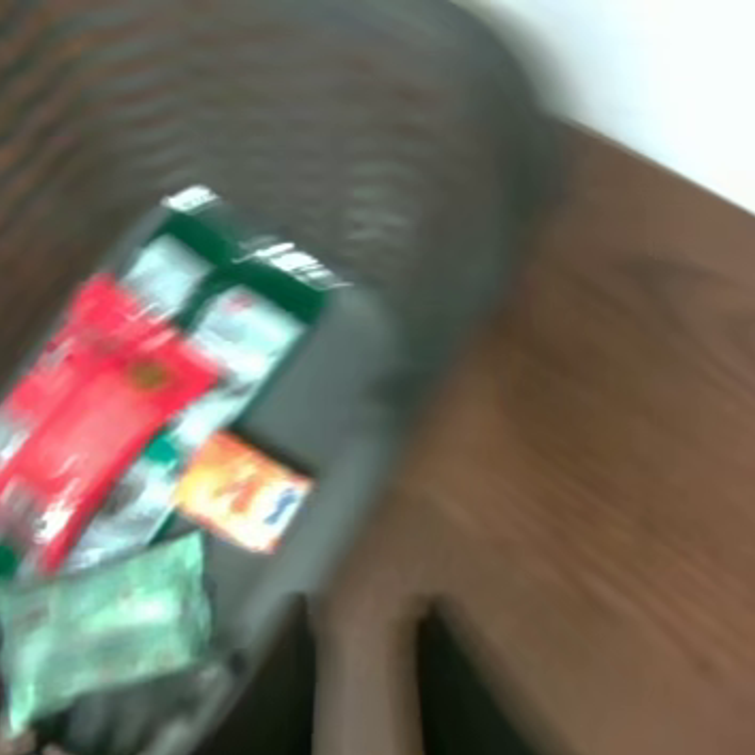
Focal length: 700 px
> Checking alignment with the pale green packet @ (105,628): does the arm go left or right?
left
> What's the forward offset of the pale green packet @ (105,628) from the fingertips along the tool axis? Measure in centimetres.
23.9cm
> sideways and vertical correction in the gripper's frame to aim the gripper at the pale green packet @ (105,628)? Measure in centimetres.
left: 15.4cm, down: 24.4cm
